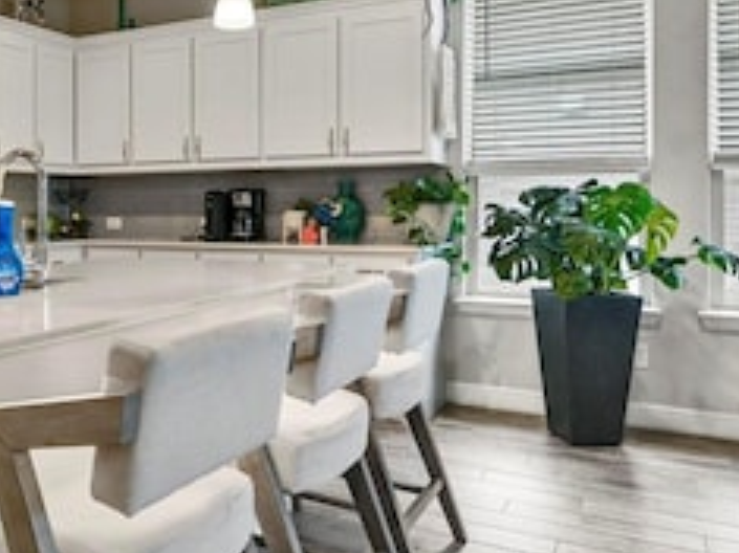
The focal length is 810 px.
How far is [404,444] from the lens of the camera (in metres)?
4.11

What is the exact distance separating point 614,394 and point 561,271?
0.62m

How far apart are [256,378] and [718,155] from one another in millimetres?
3782

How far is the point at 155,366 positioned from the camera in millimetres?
1053

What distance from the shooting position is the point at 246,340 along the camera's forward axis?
125cm

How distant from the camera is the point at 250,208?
5.12 meters

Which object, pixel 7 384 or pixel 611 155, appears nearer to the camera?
pixel 7 384

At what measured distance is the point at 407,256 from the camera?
4449mm

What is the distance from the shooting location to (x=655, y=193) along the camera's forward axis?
468cm

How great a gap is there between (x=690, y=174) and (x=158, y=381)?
404 cm

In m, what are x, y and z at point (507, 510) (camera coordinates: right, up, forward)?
(0.45, -0.86, 3.38)

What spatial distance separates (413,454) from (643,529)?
3.18ft

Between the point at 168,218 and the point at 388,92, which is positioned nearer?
the point at 388,92

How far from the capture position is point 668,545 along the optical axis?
319 centimetres

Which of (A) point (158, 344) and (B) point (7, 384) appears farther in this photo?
(B) point (7, 384)

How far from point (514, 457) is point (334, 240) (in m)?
1.65

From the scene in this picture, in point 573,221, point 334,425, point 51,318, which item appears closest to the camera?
point 51,318

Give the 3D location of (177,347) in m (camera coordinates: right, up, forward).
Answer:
(-0.27, -0.10, 1.09)

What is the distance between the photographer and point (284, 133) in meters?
4.86

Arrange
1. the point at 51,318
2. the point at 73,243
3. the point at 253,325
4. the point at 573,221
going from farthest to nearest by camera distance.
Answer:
the point at 73,243 → the point at 573,221 → the point at 51,318 → the point at 253,325

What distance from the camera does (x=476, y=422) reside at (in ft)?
15.4

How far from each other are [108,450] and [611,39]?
4248mm

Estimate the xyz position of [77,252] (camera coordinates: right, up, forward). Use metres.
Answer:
(-1.97, 0.15, 5.14)
